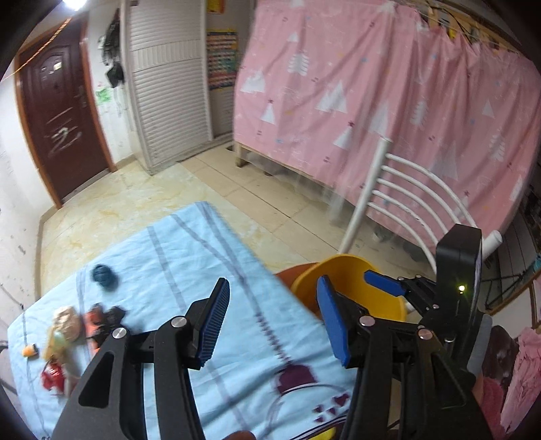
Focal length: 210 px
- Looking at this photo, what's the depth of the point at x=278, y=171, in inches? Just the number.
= 64
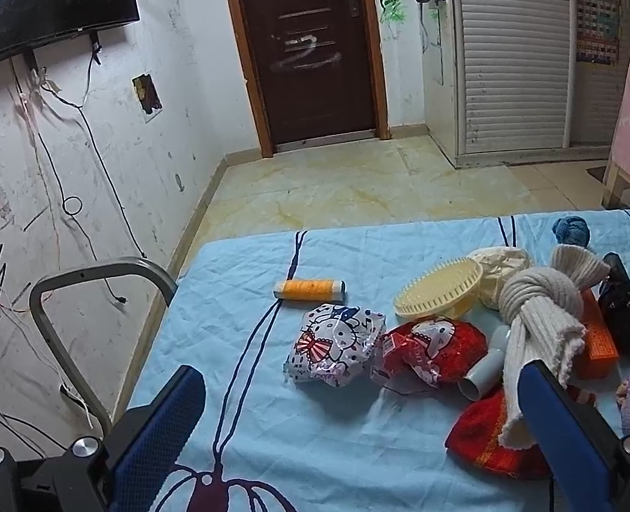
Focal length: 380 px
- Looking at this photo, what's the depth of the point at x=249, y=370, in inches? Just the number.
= 10
